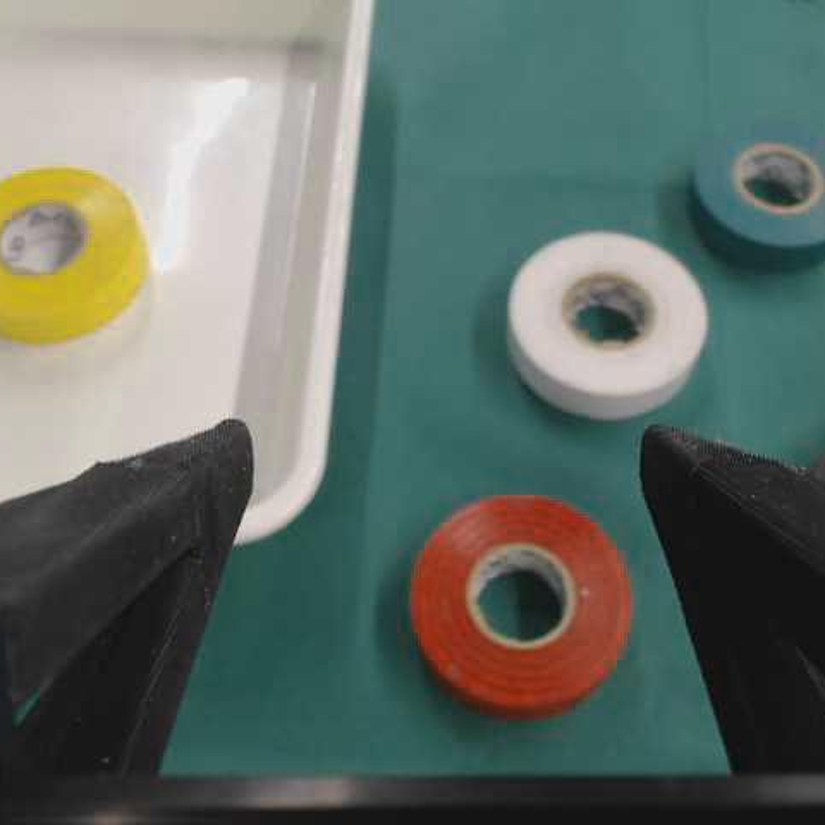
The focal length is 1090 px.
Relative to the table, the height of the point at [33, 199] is 0.9 inches.
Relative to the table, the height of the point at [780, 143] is 0.7 inches.
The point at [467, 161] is 0.0 inches above the table.
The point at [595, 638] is 0.8 inches above the table.
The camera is 14.4 inches above the table.
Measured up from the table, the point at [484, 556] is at 0.7 inches.
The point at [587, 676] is 0.8 inches above the table.
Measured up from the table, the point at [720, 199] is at 0.7 inches.
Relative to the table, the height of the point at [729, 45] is 0.0 inches.
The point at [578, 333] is 0.7 inches above the table.
